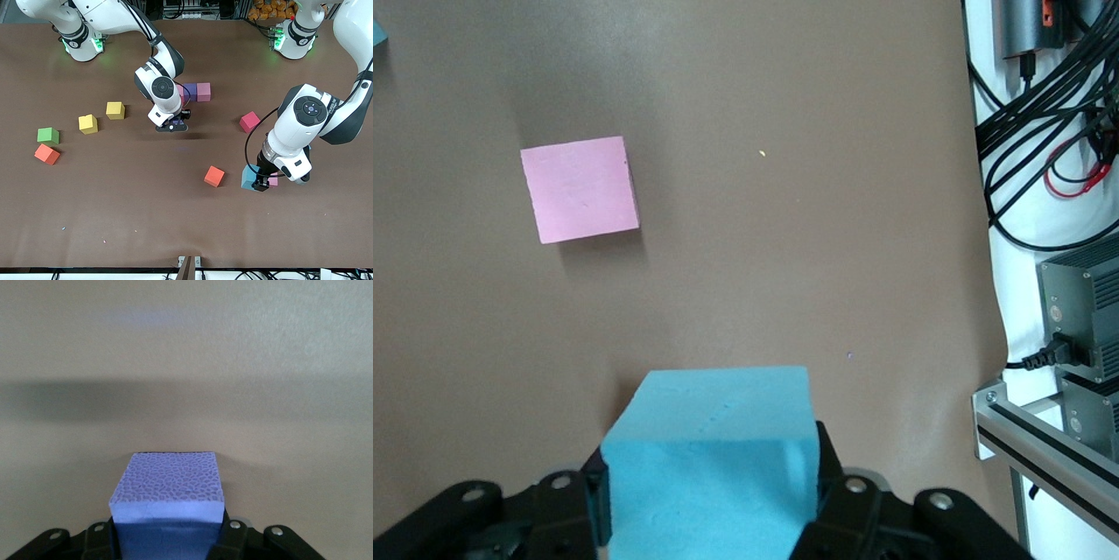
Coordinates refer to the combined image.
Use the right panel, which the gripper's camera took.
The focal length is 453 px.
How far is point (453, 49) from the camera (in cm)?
30.6
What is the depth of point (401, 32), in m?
0.298
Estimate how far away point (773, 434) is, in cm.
12.1
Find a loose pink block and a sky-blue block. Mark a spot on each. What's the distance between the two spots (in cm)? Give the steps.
Loose pink block: at (580, 189), depth ~ 28.5 cm
Sky-blue block: at (713, 461), depth ~ 12.0 cm
Difference in the image plane ~ 14.5 cm
Depth difference = 28.5 - 12.0 = 16.5 cm
Straight-line distance = sqrt(difference in the image plane**2 + depth difference**2) = sqrt(14.5**2 + 16.5**2) = 22.0 cm
